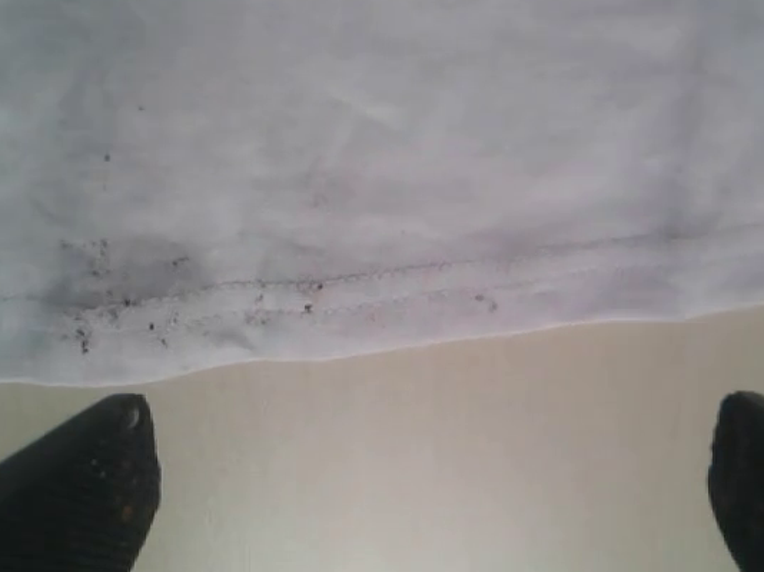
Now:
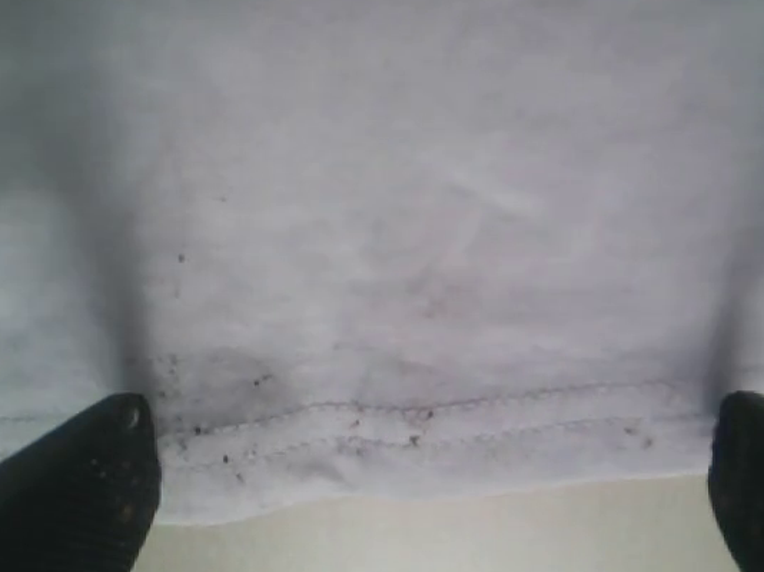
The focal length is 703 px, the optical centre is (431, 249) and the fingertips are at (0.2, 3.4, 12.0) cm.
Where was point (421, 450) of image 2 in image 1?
[314, 316]
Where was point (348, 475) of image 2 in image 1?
[255, 342]
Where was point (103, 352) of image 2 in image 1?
[43, 239]
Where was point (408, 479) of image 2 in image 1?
[305, 341]
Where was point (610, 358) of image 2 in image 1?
[461, 239]
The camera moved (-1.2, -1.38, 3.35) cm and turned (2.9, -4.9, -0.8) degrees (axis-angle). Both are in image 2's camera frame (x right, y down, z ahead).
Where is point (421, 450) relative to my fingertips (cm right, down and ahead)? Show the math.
Same point in image 1: (314, 316)
Lens distortion: small
With the camera's turn undone = (314, 316) rotated by (-2.9, 4.9, 0.8) degrees = (373, 350)
Shift in y = 350 - 450 = -100 px
Pixels from centre = 350 - 249 = 101 px
Depth = (focal length * move down - pixels from centre * move ahead) / shift = (703 * (-1.38) - 101 * 3.35) / (-100) = (-970.14 - 338.35) / (-100) = -1308.49 / (-100) = 13.1 cm
Right of the camera = (x - centre x) * depth / focal length = (421 - 431) * 13.1 / 703 = -0.2 cm
Down from the camera = (y - centre y) * depth / focal length = (450 - 249) * 13.1 / 703 = 3.7 cm
From the fingertips = (right, down, depth) - fingertips = (-0.2, 3.7, 13.1) - (0.2, 3.4, 12.0) = (-0.4, 0.3, 1.1) cm
Would the fingertips close on that exact spot? maybe
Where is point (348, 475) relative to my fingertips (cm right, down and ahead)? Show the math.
Same point in image 1: (255, 342)
Lens distortion: small
With the camera's turn undone = (255, 342) rotated by (-2.9, 4.9, 0.8) degrees = (315, 374)
Shift in y = 374 - 475 = -101 px
Pixels from centre = 374 - 249 = 125 px
Depth = (focal length * move down - pixels from centre * move ahead) / shift = (703 * (-1.38) - 125 * 3.35) / (-101) = (-970.14 - 418.75) / (-101) = -1388.89 / (-101) = 13.8 cm
Right of the camera = (x - centre x) * depth / focal length = (348 - 431) * 13.8 / 703 = -1.6 cm
Down from the camera = (y - centre y) * depth / focal length = (475 - 249) * 13.8 / 703 = 4.4 cm
From the fingertips = (right, down, depth) - fingertips = (-1.6, 4.4, 13.8) - (0.2, 3.4, 12.0) = (-1.8, 1.0, 1.8) cm
Would the fingertips close on that exact spot? maybe
